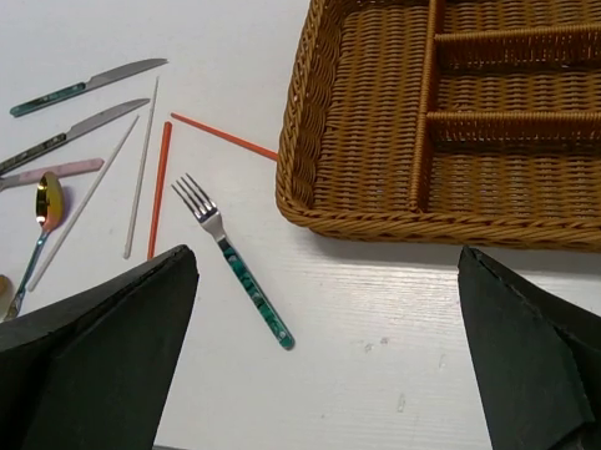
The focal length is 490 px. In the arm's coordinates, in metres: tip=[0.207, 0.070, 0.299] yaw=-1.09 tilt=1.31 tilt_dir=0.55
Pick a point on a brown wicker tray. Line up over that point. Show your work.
Brown wicker tray: at (539, 94)
Going straight down, the gripper lands at: (432, 358)
Gap right in the picture ≈ 0.118 m
Gap up in the picture ≈ 0.236 m
Picture right, in the arm's axes = (cos(yaw), sin(yaw)) = (cos(-1.09), sin(-1.09)) = (0.462, -0.887)
Picture up, in the arm's axes = (-sin(yaw), cos(yaw)) = (0.887, 0.462)
Move = gap right × picture right + gap up × picture up = 0.118 × (0.462, -0.887) + 0.236 × (0.887, 0.462) = (0.264, 0.004) m
New position = tip + move = (0.207, 0.070) + (0.264, 0.004) = (0.471, 0.074) m
Length of the move = √(0.264² + 0.004²) = 0.264 m
Lined up to begin with (within 0.02 m)? 0.264 ≥ 0.02, so no
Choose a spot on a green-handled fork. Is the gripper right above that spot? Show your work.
Green-handled fork: at (190, 191)
Going straight down, the gripper lands at: (432, 358)
Gap right in the picture ≈ -0.250 m
Gap up in the picture ≈ 0.181 m
Picture right, in the arm's axes = (cos(yaw), sin(yaw)) = (cos(-1.09), sin(-1.09)) = (0.462, -0.887)
Picture up, in the arm's axes = (-sin(yaw), cos(yaw)) = (0.887, 0.462)
Move = gap right × picture right + gap up × picture up = -0.250 × (0.462, -0.887) + 0.181 × (0.887, 0.462) = (0.045, 0.305) m
New position = tip + move = (0.207, 0.070) + (0.045, 0.305) = (0.252, 0.375) m
Length of the move = √(0.045² + 0.305²) = 0.308 m
Lined up (within 0.02 m)? 0.308 ≥ 0.02, so no
